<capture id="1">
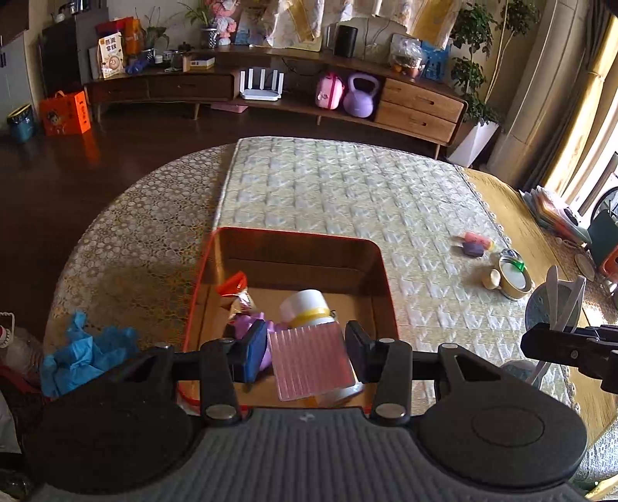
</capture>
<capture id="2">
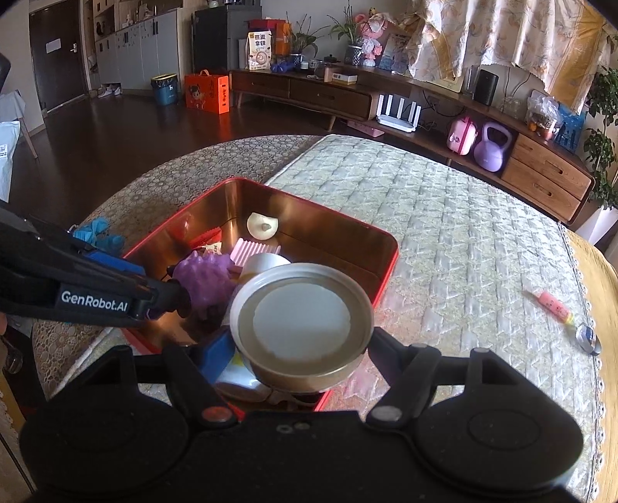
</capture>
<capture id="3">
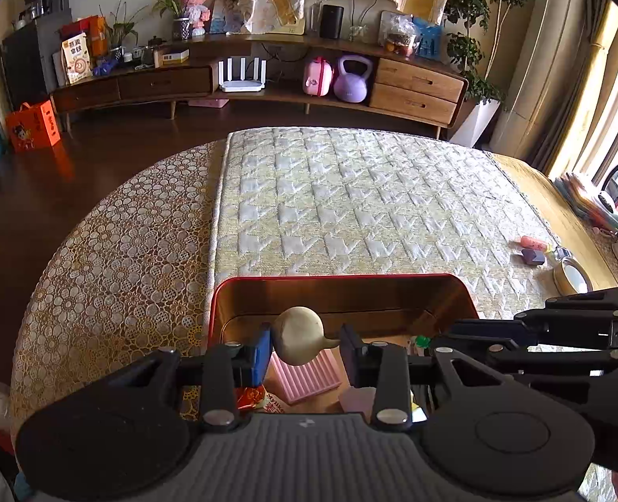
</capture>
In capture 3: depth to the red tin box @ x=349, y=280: 19.6 centimetres.
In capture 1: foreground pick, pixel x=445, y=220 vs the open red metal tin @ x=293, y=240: The open red metal tin @ x=293, y=240.
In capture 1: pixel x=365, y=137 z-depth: 164.4 centimetres.
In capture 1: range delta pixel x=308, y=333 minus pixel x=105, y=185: -98.6 centimetres.
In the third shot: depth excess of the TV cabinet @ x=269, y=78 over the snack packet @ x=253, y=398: 138.2 centimetres.
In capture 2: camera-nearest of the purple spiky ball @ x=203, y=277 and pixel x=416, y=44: The purple spiky ball @ x=203, y=277.
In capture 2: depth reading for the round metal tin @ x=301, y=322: 13.5 centimetres.
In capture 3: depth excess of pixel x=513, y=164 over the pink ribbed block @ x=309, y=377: 33.4 centimetres.
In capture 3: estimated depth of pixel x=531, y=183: 48.9 centimetres.
